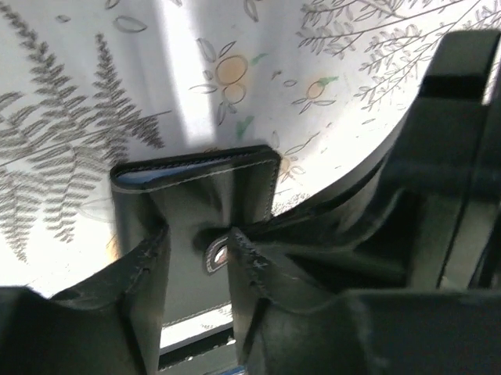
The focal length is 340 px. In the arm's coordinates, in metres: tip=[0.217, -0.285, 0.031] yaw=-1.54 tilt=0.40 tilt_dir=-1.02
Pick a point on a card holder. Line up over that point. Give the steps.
Card holder: pixel (205, 191)
Going straight down, the gripper lands at: (194, 228)
Error right in the image ~ 0.006 m
Error up in the image ~ 0.019 m
Image right, in the arm's axes = (cos(yaw), sin(yaw)) = (cos(-1.54), sin(-1.54)) = (0.031, -1.000)
Image up, in the arm's axes = (-sin(yaw), cos(yaw)) = (1.000, 0.031)
Move = error right * image right + error up * image up = 0.006 * (0.031, -1.000) + 0.019 * (1.000, 0.031) = (0.019, -0.005) m
Target = tip + move = (0.217, -0.285) + (0.019, -0.005) = (0.236, -0.290) m
Distance to move = sqrt(0.019**2 + (-0.005)**2) = 0.01965 m
Lined up to begin with (within 0.02 m)? 0.01965 < 0.02, so yes
